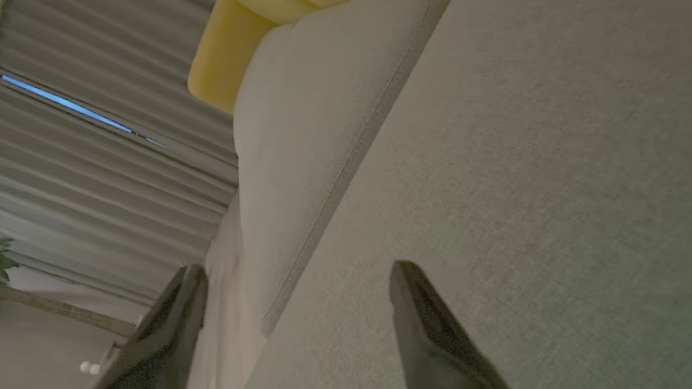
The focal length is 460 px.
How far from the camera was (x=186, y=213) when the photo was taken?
12.174 feet

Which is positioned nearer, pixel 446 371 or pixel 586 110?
pixel 446 371

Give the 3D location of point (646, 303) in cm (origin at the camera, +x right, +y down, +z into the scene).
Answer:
(9.4, 3.5, 15.1)

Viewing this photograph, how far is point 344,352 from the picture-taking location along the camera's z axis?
0.937 feet

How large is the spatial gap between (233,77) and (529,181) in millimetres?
2680

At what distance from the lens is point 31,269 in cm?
350.7

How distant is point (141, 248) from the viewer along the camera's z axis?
370.3 centimetres

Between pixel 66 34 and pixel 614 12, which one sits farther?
pixel 66 34

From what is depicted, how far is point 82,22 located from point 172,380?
12.495 feet

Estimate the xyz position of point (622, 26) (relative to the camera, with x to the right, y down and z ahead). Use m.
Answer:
(0.116, -0.071, 0.213)

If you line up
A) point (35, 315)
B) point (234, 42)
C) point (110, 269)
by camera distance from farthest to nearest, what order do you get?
point (110, 269) → point (35, 315) → point (234, 42)

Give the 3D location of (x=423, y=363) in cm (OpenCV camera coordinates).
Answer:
(1.4, 3.0, 8.1)

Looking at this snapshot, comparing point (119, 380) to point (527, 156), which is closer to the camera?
point (119, 380)

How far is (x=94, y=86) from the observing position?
3.290 meters

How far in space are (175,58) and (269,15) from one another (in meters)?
1.468

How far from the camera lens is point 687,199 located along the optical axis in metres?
0.155

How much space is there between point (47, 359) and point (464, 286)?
136.89 inches

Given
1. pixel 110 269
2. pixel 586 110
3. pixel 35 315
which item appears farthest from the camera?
pixel 110 269

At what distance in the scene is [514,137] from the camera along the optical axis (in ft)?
0.787

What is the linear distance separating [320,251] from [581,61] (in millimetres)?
271

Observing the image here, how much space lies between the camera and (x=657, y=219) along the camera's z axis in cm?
16.0

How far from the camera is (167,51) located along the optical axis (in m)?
3.340

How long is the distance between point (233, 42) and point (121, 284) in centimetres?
238.2
